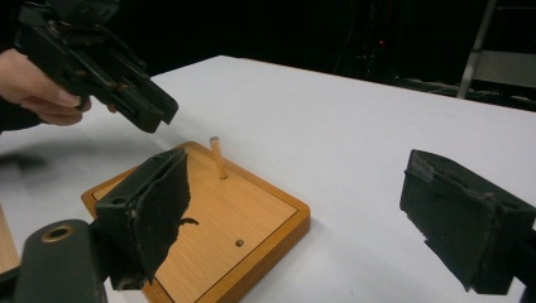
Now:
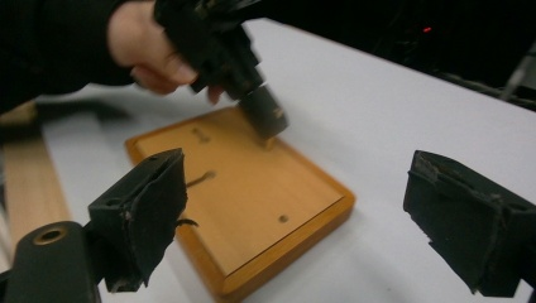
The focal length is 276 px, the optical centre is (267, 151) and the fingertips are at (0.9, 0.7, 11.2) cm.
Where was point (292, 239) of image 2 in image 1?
[248, 261]
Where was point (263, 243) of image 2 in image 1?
[219, 271]
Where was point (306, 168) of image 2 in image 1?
[261, 189]
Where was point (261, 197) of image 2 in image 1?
[216, 226]
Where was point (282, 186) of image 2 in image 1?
[237, 210]
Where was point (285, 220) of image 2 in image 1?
[240, 244]
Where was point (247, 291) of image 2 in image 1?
out of view
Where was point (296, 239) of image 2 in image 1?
[252, 261]
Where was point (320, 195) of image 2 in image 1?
[275, 212]
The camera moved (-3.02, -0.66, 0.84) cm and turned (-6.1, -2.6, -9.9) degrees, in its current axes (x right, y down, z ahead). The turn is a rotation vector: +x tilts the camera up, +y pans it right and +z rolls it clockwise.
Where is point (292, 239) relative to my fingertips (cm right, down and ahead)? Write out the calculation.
Match in image 1: (248, 261)
Lens distortion: small
Corrected for the turn = (248, 261) rotated by (6.1, 2.6, 9.9) degrees = (246, 224)
Shift in x = 246 − 292 = -46 px
Pixels from centre = 246 − 267 = -21 px
Depth = (focal length × move right − pixels from centre × move ahead) / shift = (276 × (-3.02) − (-21) × 0.84) / (-46) = (-833.52 − (-17.64)) / (-46) = -815.88 / (-46) = 17.7 cm
Right of the camera = (x − centre x) × depth / focal length = (292 − 267) × 17.7 / 276 = 1.6 cm
Down from the camera = (y − centre y) × depth / focal length = (239 − 151) × 17.7 / 276 = 5.6 cm
From the fingertips = (right, down, depth) − fingertips = (1.6, 5.6, 17.7) − (0.9, 0.7, 11.2) = (0.7, 4.9, 6.5) cm
Between the fingers? no
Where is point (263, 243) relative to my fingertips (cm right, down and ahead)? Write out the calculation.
Match in image 1: (219, 271)
Lens distortion: small
Corrected for the turn = (219, 271) rotated by (6.1, 2.6, 9.9) degrees = (217, 228)
Shift in x = 217 − 263 = -46 px
Pixels from centre = 217 − 267 = -50 px
Depth = (focal length × move right − pixels from centre × move ahead) / shift = (276 × (-3.02) − (-50) × 0.84) / (-46) = (-833.52 − (-42)) / (-46) = -791.52 / (-46) = 17.2 cm
Right of the camera = (x − centre x) × depth / focal length = (263 − 267) × 17.2 / 276 = -0.2 cm
Down from the camera = (y − centre y) × depth / focal length = (243 − 151) × 17.2 / 276 = 5.7 cm
From the fingertips = (right, down, depth) − fingertips = (-0.2, 5.7, 17.2) − (0.9, 0.7, 11.2) = (-1.1, 5.0, 6.0) cm
Between the fingers? no
